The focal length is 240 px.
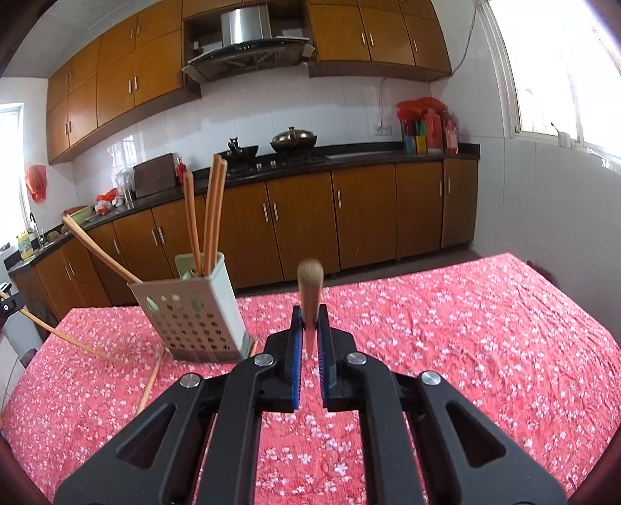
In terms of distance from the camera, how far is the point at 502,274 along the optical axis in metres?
0.383

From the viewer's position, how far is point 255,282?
1.541 m

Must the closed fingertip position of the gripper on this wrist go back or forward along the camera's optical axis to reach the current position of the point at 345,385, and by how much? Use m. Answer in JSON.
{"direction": "back", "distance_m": 0.061}

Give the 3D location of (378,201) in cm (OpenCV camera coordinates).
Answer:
(42.2, -31.4, 142.5)

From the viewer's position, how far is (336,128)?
1.723 meters

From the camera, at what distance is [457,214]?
1529 millimetres

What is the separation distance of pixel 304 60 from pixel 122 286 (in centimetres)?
222.2

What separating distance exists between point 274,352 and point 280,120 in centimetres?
189.9

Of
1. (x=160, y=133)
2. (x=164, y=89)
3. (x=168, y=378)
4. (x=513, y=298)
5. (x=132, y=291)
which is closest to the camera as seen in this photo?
(x=132, y=291)

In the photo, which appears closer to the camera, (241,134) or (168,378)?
(168,378)

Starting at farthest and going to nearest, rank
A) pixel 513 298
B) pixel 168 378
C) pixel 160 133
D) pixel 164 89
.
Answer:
1. pixel 160 133
2. pixel 164 89
3. pixel 513 298
4. pixel 168 378

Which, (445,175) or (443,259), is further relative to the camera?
(443,259)

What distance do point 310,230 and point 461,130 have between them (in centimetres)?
148.4

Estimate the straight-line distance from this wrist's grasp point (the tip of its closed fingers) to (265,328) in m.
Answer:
0.250

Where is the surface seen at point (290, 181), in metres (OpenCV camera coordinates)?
(-0.111, -0.397, 1.311)

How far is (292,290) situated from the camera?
1541mm

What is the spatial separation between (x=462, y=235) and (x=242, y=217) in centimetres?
162.4

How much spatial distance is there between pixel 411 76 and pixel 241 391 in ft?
7.401

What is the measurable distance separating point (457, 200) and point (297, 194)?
1159mm

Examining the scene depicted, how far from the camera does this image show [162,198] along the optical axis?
4.118ft

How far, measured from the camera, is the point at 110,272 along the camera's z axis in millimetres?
1360

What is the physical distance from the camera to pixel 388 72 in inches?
56.33

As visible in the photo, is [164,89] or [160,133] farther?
[160,133]

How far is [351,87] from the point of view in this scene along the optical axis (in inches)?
62.72

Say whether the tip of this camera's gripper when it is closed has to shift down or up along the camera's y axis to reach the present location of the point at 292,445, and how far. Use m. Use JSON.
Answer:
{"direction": "down", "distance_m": 0.157}

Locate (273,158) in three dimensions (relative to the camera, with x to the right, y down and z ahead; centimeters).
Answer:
(-26.4, -66.9, 160.1)

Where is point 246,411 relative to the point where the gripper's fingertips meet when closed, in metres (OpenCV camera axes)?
(-0.018, 0.006, -0.077)
